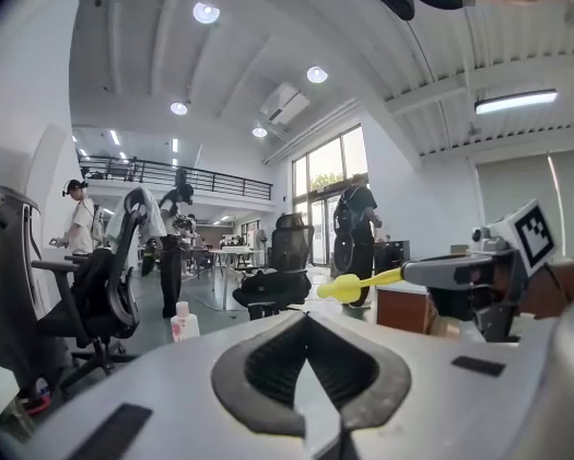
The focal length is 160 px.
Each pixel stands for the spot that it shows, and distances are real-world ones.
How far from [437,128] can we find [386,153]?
4.912ft

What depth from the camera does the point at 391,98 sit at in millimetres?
1470

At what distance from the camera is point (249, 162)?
6.32 metres

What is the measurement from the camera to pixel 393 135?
6.144 feet

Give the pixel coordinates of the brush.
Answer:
[362,285]

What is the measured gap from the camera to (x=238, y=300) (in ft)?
4.03

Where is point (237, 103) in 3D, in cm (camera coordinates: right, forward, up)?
(-170.6, 455.9, 415.5)

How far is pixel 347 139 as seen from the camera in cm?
426.7

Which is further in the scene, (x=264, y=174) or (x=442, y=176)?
(x=264, y=174)

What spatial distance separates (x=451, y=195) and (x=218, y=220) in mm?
7615

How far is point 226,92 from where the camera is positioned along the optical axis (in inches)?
164.13

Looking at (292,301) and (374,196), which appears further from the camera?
(374,196)

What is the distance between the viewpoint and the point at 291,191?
5.97 m

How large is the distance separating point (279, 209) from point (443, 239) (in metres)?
5.29

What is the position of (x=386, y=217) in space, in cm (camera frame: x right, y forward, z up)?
(222.7, 328.4, 28.2)

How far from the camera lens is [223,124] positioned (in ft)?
17.62

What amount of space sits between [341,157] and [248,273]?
4.34 meters

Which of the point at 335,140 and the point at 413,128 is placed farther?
the point at 335,140
